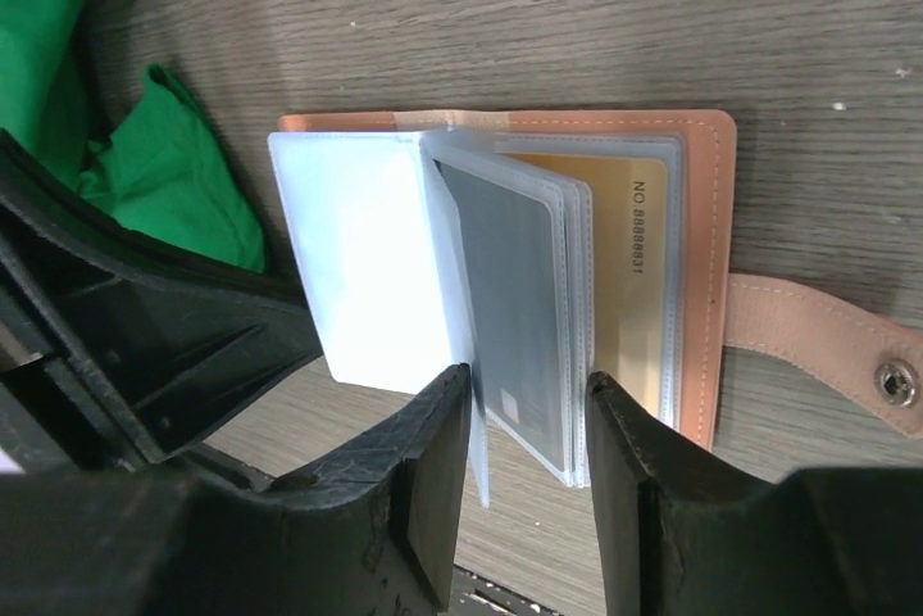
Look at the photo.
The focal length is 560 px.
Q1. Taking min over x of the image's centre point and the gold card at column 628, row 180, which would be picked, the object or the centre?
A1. the centre

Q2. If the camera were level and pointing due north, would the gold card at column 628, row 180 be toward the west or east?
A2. east

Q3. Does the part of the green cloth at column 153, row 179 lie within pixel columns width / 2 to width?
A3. no

